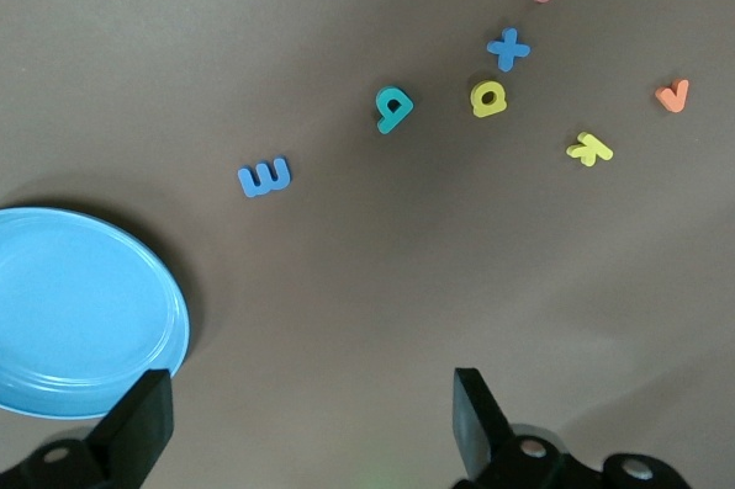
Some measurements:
gripper advance to level with the blue plate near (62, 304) ... 8.3 inches.
end effector lateral offset to the blue plate ... Left: 8.4 inches.
